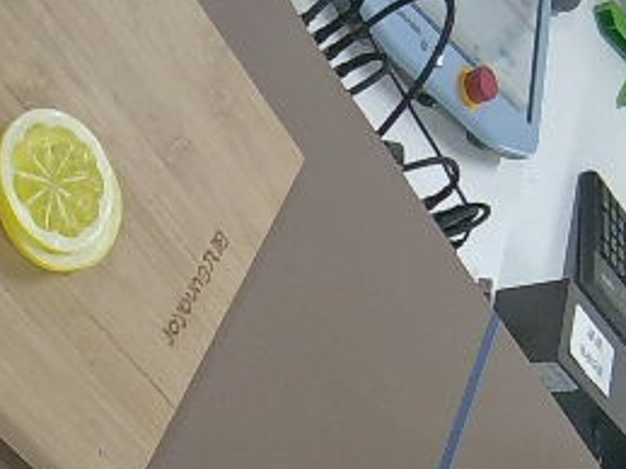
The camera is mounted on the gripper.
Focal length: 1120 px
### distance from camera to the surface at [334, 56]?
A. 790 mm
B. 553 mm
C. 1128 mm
A

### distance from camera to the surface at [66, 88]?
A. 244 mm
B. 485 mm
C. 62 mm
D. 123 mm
B

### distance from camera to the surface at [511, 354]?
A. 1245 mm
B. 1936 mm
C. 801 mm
C

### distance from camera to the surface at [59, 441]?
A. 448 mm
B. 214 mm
A

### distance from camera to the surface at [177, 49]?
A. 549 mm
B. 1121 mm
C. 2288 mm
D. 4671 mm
A

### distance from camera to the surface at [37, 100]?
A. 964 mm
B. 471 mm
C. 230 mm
B

